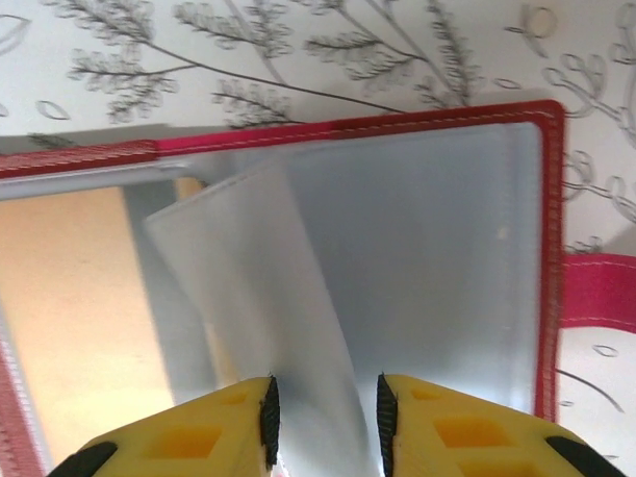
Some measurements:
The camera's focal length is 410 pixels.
I want to know how far the tan credit card at (61, 302) is from the camera.
approx. 10.0 centimeters
Compute the depth of the red card holder at (436, 250) in camera coordinates.
approx. 10.6 centimeters
What's the distance to the whitish credit card at (259, 281) from the camera position?
approx. 9.9 centimeters
So how far away from us is pixel (189, 14) in this picture?
approx. 9.5 centimeters
How far is the whitish credit card at (259, 281) to pixel (154, 282)?
approx. 2.6 centimeters
